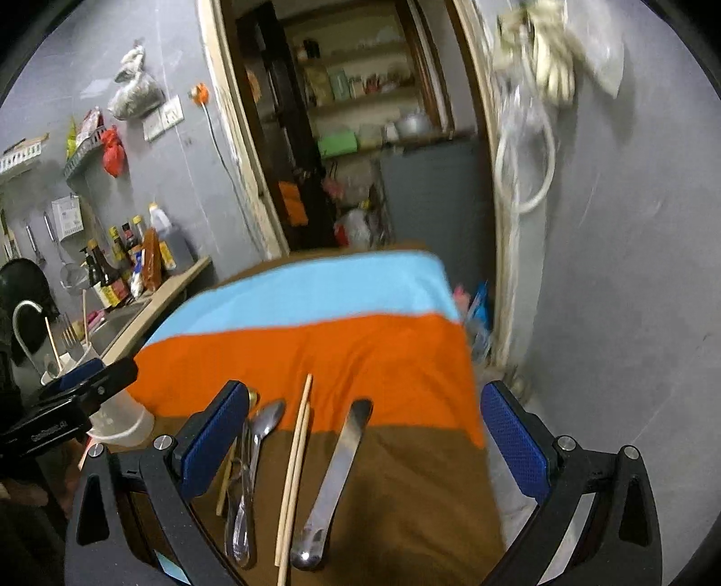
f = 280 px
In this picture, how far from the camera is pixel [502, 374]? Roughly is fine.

about 105 cm

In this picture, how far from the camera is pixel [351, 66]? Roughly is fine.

about 143 cm

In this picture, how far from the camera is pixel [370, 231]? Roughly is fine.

about 169 cm

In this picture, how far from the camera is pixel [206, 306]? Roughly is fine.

about 45 cm

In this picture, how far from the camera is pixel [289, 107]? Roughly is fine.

about 123 cm

